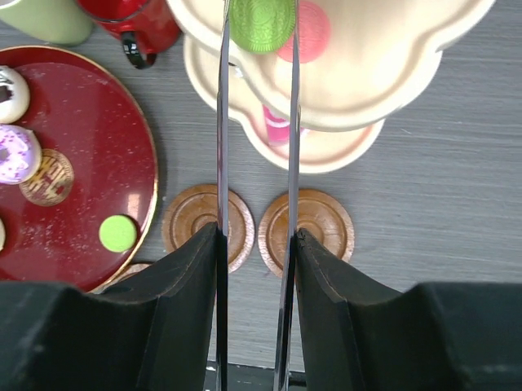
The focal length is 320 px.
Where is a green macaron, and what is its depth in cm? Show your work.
Position in the image: (118, 232)
Opposite edges: (117, 215), (117, 252)
Span in pixels = 252 - 215 = 37 px
True span ≈ 4.3 cm
Depth = focal length * true span / span in pixels = 320 * 4.3 / 37 = 37.2 cm
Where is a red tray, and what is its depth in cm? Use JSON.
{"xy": [96, 174], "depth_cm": 38.1}
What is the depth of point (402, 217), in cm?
36.1
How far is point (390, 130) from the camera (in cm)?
35.9
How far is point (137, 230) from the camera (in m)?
0.376
